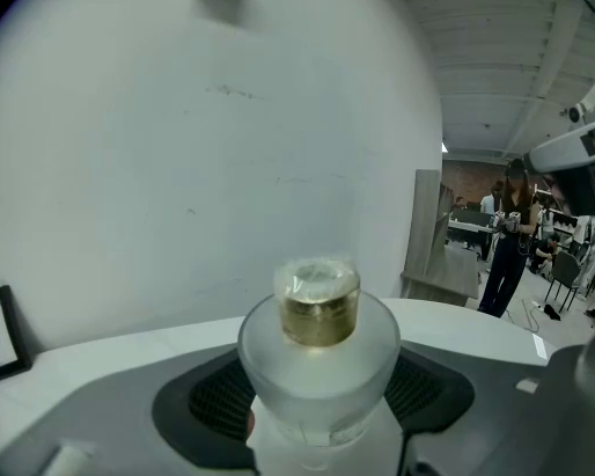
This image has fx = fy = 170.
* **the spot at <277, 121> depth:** 30.0 cm.
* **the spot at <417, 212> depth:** 83.0 cm.
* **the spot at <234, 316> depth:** 29.9 cm.
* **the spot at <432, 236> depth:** 77.9 cm.
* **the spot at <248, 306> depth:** 31.7 cm.
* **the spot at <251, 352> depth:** 7.0 cm.
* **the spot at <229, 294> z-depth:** 29.5 cm.
